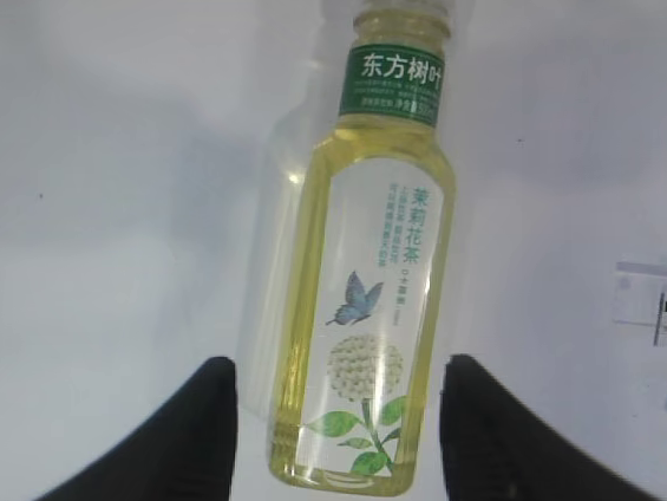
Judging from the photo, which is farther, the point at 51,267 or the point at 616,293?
the point at 616,293

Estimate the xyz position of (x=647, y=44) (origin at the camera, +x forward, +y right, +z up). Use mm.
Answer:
(286, 153, 101)

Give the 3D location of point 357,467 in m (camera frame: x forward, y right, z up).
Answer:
(0.218, 0.009, -0.081)

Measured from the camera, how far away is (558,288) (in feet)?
0.948

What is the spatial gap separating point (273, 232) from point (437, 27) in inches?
4.41

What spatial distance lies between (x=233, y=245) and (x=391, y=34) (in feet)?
0.374

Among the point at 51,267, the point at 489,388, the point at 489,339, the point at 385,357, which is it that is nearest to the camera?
the point at 489,388

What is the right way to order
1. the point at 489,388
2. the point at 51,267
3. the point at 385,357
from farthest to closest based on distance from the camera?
the point at 51,267 → the point at 385,357 → the point at 489,388

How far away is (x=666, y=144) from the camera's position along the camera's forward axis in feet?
0.953

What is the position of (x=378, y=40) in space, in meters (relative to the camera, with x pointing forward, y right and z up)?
(0.224, 0.017, 0.081)

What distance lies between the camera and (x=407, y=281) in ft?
0.710

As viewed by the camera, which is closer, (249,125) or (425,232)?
(425,232)

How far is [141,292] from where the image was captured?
0.863 ft

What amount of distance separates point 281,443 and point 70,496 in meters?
0.158

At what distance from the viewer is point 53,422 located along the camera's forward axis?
263 mm

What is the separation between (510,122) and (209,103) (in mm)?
142

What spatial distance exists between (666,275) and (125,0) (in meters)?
0.289

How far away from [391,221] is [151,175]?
115 millimetres

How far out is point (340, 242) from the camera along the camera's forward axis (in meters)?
0.215

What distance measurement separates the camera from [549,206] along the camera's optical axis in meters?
0.285

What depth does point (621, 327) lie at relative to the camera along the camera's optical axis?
0.295m

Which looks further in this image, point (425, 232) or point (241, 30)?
point (241, 30)

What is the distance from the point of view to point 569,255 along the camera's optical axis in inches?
11.36
